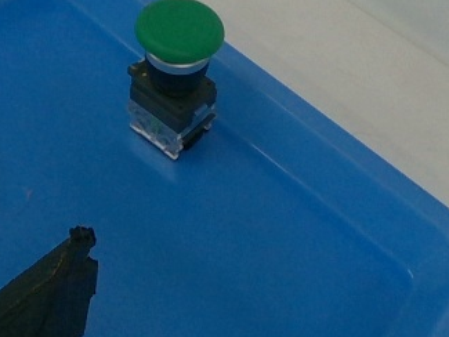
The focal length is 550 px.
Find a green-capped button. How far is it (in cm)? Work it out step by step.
Position in the image: (180, 29)
Edges: (136, 31), (223, 31)
Apparent size = 223 - 136 = 87 px
Actual size ≈ 3.6 cm
Distance = focal length · actual size / apparent size = 550 · 3.6 / 87 = 22.8 cm
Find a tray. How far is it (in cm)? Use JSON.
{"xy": [290, 299], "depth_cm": 25.6}
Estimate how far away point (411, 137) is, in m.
0.337
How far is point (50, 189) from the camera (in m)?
0.260
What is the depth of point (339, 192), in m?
0.284
